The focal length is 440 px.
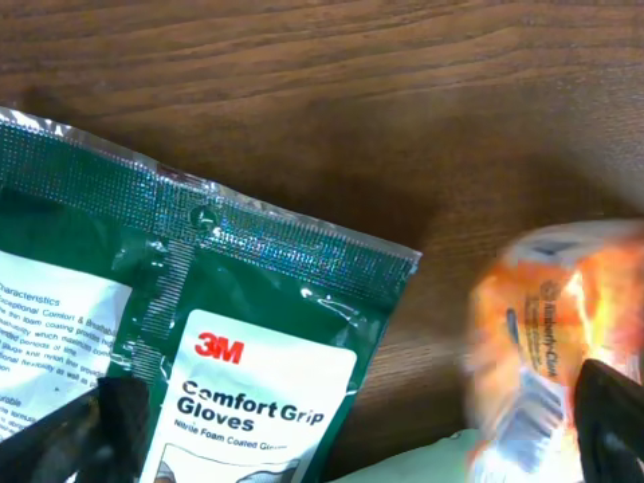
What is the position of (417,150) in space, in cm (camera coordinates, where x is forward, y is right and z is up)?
(15.4, 3.4, 3.2)

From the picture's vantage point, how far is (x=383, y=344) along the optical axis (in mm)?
167

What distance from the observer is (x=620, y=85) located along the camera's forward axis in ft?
0.499

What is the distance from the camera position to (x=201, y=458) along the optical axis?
15.4 cm

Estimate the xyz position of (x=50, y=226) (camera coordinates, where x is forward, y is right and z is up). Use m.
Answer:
(0.148, -0.089, 0.005)

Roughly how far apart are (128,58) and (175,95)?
0.060 feet

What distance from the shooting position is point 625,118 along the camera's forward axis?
154 millimetres

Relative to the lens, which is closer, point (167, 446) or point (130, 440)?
point (130, 440)

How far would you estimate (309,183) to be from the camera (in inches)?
6.08

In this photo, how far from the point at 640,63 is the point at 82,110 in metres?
0.196

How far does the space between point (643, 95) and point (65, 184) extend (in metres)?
0.206

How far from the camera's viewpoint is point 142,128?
14.9 cm

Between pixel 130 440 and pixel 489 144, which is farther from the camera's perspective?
pixel 489 144

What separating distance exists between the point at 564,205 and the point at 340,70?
0.319 feet

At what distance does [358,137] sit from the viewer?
0.152 metres

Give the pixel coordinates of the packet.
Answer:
(561, 337)

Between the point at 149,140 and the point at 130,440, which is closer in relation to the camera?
the point at 130,440

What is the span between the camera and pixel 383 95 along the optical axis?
0.150 meters
